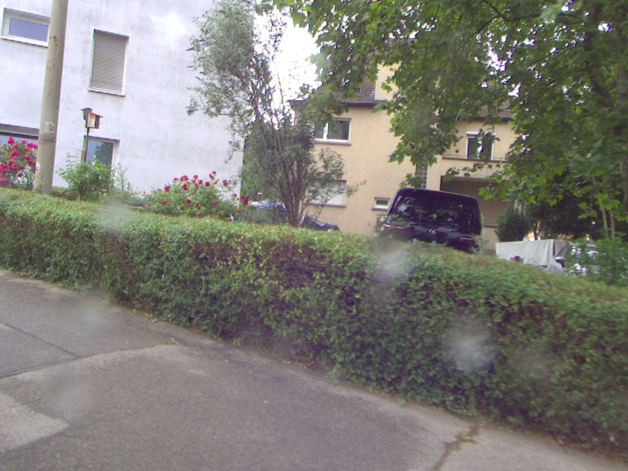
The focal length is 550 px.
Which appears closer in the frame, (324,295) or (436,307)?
(436,307)

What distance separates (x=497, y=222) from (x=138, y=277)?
2114 cm

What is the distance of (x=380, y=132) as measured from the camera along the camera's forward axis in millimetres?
27144

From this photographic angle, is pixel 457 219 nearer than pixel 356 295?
No

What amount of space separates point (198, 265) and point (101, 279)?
176 centimetres

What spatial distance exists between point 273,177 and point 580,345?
14.7ft

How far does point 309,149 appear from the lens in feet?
26.0

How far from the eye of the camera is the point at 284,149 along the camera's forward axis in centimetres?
759

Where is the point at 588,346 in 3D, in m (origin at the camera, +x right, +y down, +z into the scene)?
(1.70, 0.66, 3.55)

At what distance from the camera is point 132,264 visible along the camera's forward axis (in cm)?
588

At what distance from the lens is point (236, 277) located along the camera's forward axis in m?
5.06

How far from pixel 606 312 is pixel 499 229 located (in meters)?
21.1

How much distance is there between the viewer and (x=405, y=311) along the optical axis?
4.10 metres

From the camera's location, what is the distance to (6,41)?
13.1 meters

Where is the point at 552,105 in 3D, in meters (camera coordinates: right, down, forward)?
(2.68, -1.42, 6.35)

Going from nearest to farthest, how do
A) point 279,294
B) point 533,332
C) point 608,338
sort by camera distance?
point 608,338 → point 533,332 → point 279,294

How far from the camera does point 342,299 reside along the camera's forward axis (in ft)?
14.6

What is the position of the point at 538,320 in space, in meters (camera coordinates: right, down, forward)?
(1.47, 0.54, 3.74)

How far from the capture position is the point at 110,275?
611 cm

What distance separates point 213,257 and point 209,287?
0.28 meters

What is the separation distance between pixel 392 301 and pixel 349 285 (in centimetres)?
41

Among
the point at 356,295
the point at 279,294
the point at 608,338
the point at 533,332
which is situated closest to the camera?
the point at 608,338

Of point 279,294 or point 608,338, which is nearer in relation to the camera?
point 608,338
